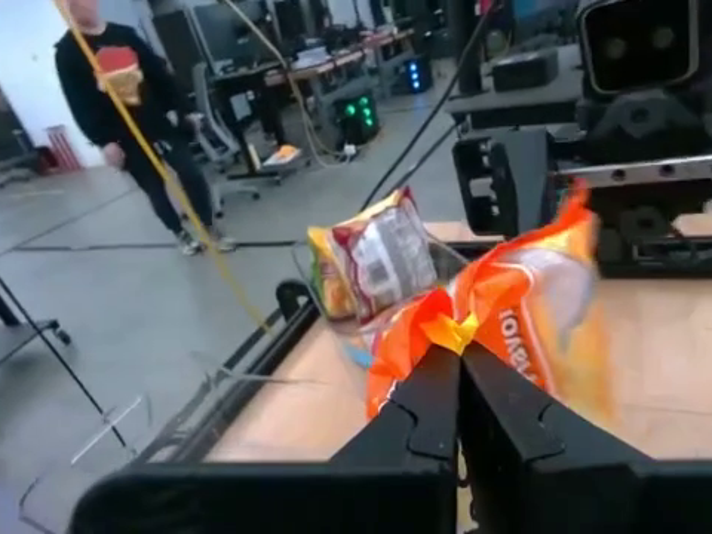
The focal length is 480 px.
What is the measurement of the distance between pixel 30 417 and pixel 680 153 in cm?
262.0

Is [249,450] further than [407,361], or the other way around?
[249,450]

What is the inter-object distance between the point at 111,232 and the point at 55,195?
2.082 m

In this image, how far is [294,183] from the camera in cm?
442.3

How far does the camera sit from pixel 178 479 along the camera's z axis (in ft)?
0.121

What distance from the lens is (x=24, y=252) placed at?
4451 millimetres

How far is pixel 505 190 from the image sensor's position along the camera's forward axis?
0.672ft

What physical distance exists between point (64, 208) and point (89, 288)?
2.627m

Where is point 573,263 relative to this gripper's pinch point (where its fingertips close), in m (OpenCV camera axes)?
(0.034, -0.021, 0.010)

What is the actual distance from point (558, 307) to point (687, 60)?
0.154 m

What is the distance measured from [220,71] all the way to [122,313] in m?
2.275

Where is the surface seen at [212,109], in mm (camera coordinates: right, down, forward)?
(-1159, -1293, 4074)

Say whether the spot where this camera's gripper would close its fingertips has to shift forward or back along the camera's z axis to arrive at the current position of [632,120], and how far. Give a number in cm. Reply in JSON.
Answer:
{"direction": "forward", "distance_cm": 9.4}

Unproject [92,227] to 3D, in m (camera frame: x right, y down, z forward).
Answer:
(-2.423, -0.363, 4.704)

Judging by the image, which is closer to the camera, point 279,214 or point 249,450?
point 249,450

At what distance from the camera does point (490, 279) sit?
0.113 m

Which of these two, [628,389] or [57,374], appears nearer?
[628,389]

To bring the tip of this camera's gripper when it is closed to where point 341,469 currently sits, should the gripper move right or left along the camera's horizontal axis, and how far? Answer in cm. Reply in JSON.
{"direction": "left", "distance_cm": 2.3}

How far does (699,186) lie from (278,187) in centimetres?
435.0

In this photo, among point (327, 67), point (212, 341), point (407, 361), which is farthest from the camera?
point (327, 67)

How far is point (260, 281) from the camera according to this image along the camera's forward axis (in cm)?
283.6

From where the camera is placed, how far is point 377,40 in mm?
5143

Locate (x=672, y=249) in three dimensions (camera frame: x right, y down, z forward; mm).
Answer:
(376, -20, 533)

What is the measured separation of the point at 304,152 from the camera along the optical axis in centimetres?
479.3

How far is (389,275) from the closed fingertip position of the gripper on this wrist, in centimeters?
40.6

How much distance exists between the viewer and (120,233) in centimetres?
435.3

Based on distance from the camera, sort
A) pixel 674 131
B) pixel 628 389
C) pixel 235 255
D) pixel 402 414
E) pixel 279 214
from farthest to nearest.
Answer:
pixel 279 214, pixel 235 255, pixel 628 389, pixel 674 131, pixel 402 414
